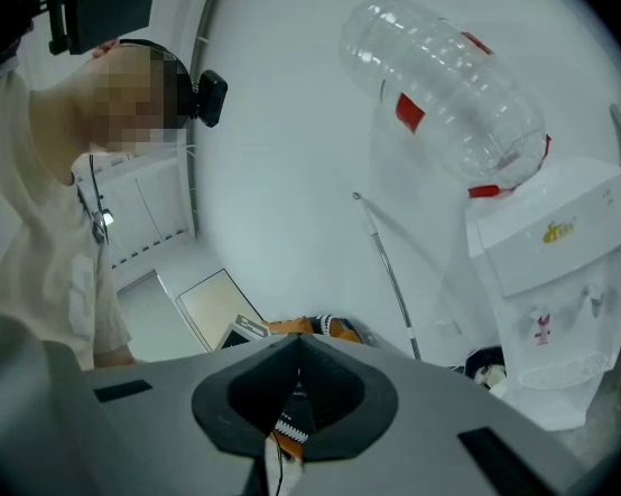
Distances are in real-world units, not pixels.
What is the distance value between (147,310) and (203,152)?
9.651 ft

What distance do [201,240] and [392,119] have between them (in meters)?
3.52

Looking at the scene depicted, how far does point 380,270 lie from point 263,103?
98.9 centimetres

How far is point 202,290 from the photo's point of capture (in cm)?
247.7

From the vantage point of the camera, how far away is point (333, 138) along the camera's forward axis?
0.59 metres

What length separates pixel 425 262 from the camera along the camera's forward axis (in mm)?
567

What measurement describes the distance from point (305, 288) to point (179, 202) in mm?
2467

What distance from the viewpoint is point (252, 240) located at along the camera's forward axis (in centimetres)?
142.1

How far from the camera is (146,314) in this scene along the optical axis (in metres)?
2.15

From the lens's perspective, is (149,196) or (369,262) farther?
(149,196)

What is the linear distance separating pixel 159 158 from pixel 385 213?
2166mm

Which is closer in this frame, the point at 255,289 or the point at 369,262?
the point at 369,262

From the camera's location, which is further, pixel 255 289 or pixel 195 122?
pixel 255 289

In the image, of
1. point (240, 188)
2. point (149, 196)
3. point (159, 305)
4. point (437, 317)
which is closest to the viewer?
point (437, 317)

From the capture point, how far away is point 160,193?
1775 millimetres

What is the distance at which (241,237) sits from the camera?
1.58 metres

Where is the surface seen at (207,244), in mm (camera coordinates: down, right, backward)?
(-71, -1957, -2913)

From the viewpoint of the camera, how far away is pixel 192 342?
7.634 feet

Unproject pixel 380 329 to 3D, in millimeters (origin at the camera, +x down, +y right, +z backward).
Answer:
(461, 402, -876)

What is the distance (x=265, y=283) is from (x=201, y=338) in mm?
1716

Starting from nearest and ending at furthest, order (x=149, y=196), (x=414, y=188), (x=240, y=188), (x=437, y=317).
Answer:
(x=414, y=188)
(x=437, y=317)
(x=240, y=188)
(x=149, y=196)

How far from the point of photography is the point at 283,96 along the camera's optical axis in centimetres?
61.4

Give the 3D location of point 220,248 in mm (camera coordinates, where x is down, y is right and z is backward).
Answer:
(-4, -1350, -2337)
